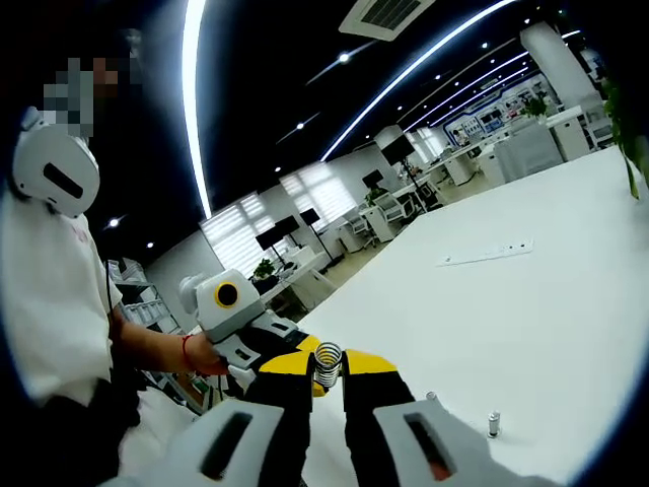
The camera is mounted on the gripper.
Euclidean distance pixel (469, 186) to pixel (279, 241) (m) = 4.67
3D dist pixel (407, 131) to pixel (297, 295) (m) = 5.80
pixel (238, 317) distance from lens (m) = 0.21
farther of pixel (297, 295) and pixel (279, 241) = pixel (279, 241)
